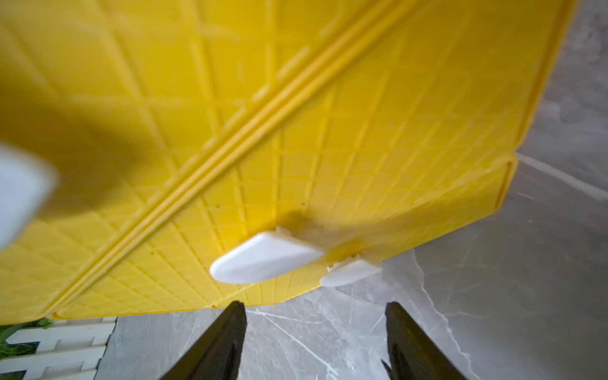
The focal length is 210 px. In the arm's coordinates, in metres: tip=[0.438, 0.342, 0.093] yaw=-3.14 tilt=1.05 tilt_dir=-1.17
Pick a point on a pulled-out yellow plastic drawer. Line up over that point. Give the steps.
Pulled-out yellow plastic drawer: at (218, 122)
Spot straight below the gripper: (372, 310)
Offset right in the picture: about 0.026 m (as if seen from straight overhead; perspective puts the point's pixel left of the landing spot)
Offset up in the picture: about 0.033 m
Picture right, in the arm's axes = (cos(yaw), sin(yaw)) = (cos(-3.14), sin(-3.14)) = (-1.000, -0.002)
Picture up, in the arm's axes = (-sin(yaw), cos(yaw)) = (0.002, -1.000)
Move = offset right * picture right + offset up * picture up = 0.026 * (-1.000, -0.002) + 0.033 * (0.002, -1.000) = (-0.026, -0.033) m
Target = tip + move = (0.438, 0.342) + (-0.026, -0.033) = (0.412, 0.309) m
Length of the move = sqrt((-0.026)^2 + (-0.033)^2) = 0.042 m
Lined up before the move (within 0.02 m)? 0.042 >= 0.02, so no
